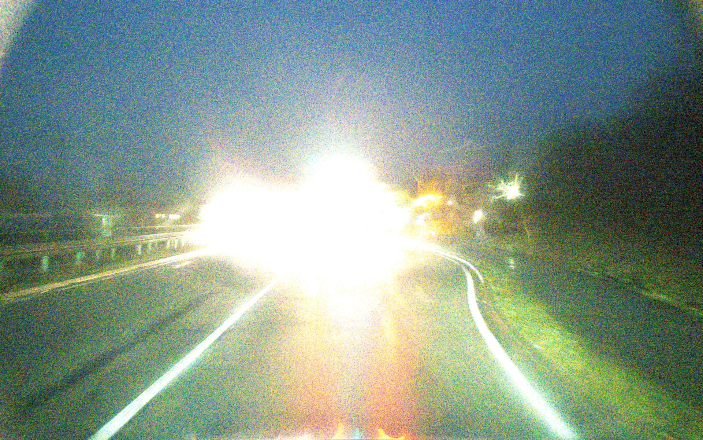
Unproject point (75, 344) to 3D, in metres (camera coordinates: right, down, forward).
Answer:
(-3.31, 1.44, 6.96)

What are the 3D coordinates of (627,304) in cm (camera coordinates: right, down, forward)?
(475, 148, 1040)

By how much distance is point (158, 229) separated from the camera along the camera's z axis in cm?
2751

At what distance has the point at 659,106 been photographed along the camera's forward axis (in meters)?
31.0

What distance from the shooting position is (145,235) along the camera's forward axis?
21.0 meters

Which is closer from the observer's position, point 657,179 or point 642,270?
point 642,270

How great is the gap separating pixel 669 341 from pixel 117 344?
6805 millimetres

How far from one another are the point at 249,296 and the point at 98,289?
3.26 meters

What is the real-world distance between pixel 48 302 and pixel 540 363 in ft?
27.9

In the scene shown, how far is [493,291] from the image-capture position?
39.4ft

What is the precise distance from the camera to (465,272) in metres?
19.0

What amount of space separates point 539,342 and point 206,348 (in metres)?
3.96

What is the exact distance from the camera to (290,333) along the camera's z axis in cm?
809

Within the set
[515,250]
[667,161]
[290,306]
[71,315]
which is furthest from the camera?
[515,250]

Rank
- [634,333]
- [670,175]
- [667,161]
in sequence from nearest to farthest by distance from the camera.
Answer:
[634,333]
[670,175]
[667,161]

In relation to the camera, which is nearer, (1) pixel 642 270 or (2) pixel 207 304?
(2) pixel 207 304

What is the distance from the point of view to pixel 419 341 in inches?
298

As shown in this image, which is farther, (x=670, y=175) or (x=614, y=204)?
(x=614, y=204)

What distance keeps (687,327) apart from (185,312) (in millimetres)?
7664

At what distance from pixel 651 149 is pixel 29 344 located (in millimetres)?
24623

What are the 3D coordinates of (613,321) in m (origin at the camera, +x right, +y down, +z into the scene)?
(3.69, 1.44, 8.54)

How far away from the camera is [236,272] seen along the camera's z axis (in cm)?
1703

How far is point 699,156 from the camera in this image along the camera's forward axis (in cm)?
1898
